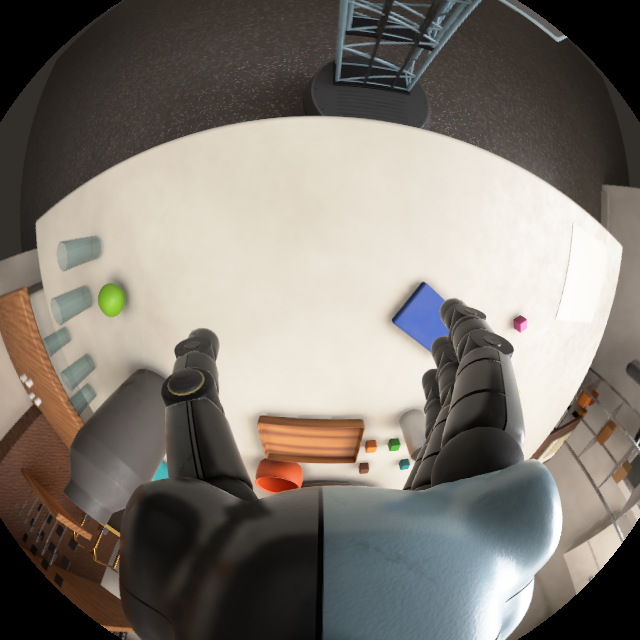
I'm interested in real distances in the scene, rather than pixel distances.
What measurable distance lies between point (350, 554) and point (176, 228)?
1.614 feet

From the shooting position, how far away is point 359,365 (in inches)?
18.50

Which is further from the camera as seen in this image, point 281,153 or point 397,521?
point 281,153

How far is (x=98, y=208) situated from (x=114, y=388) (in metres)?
0.60

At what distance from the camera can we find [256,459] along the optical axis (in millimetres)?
630

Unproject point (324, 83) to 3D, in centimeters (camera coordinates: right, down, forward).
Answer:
(1.9, -101.9, 59.3)

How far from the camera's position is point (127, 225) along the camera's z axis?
0.35 metres

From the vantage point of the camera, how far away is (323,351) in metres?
0.46

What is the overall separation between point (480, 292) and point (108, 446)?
0.84m

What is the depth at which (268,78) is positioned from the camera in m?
0.76

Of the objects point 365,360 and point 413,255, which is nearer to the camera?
point 413,255

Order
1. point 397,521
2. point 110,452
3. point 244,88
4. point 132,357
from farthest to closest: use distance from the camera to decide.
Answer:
point 244,88 → point 132,357 → point 110,452 → point 397,521

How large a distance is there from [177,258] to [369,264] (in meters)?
0.38

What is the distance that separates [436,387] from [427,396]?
0.01 meters

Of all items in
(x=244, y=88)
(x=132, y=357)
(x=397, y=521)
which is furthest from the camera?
(x=244, y=88)

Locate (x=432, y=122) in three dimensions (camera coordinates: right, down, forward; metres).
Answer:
(0.659, -1.157, 0.849)

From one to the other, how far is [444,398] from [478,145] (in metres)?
1.66

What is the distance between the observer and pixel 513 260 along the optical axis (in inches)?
14.39

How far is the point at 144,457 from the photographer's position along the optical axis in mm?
322

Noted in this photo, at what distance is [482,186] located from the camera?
1.023 ft

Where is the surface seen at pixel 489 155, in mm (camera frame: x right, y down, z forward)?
(346, -335, 281)

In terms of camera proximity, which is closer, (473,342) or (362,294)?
(473,342)

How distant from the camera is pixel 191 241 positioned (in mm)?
370
